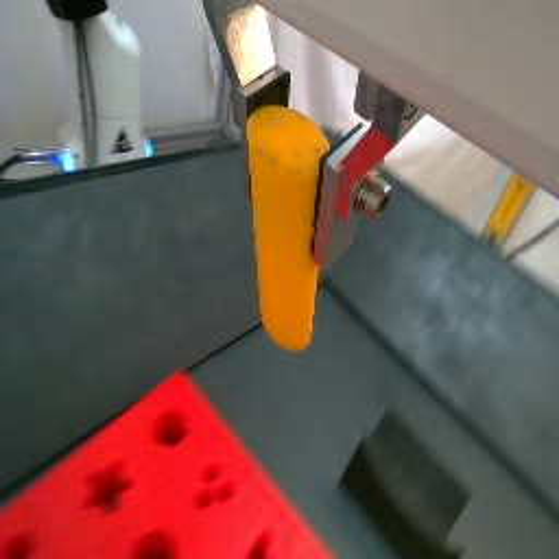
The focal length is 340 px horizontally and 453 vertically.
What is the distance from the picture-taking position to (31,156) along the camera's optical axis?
59.6 centimetres

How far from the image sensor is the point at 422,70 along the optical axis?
63mm

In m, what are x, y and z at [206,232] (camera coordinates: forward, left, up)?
(0.492, 0.096, 0.053)

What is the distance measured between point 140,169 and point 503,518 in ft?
1.909

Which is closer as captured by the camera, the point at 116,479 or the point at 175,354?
the point at 116,479

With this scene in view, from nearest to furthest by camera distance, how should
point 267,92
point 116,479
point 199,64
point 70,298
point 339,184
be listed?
point 339,184
point 267,92
point 116,479
point 70,298
point 199,64

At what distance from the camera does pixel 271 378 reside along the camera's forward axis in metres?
0.496

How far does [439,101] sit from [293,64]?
2.945ft

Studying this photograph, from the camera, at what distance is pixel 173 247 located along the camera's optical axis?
0.458m

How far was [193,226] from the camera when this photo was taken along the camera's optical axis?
47.9 centimetres

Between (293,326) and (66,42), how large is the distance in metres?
0.506

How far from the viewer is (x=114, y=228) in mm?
411

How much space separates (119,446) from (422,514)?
35.6 centimetres

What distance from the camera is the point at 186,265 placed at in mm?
470

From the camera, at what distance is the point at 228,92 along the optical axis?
1036mm

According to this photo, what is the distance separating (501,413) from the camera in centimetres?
50.8

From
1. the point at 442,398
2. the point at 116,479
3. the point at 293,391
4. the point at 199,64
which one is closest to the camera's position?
the point at 116,479

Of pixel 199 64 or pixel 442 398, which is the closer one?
pixel 442 398

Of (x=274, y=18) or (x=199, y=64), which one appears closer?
(x=274, y=18)

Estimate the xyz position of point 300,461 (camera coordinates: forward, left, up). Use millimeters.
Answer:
(428, -34, -169)

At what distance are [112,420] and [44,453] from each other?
69 millimetres

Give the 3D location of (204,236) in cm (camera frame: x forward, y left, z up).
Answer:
(48.9, 9.8, 4.8)

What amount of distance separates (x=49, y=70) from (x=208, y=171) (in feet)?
1.724
